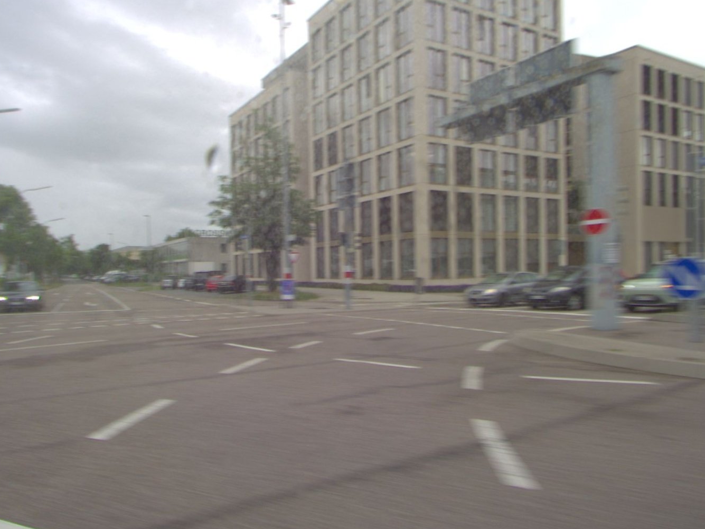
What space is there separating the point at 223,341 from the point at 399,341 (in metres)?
3.72

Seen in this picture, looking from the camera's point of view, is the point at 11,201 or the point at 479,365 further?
the point at 11,201

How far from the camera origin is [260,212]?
34.4 m

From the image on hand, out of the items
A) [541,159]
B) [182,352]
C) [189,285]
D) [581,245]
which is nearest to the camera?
[182,352]

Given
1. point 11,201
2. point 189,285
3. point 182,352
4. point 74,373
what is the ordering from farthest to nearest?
point 189,285
point 11,201
point 182,352
point 74,373

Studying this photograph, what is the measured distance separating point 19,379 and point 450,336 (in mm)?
8140

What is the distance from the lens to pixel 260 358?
28.5 feet

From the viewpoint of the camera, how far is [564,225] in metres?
49.3

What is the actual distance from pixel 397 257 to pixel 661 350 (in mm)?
33597

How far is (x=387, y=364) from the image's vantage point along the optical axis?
8116 millimetres

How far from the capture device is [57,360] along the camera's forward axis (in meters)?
8.48

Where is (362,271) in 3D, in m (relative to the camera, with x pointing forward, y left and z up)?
(46.80, -0.83, -0.61)

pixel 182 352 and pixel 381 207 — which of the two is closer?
pixel 182 352

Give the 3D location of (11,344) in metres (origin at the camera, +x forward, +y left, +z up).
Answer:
(10.70, 7.47, -1.69)

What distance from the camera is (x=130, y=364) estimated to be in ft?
26.7

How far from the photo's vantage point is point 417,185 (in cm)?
4021

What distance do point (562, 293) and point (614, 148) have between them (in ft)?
25.6

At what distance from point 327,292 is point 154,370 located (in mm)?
31831

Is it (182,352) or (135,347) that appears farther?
(135,347)

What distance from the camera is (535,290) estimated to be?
19.5 metres

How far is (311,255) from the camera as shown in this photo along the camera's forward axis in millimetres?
53887

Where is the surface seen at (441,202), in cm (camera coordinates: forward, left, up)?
(4171, -688, 466)

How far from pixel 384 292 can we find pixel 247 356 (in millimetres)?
29165
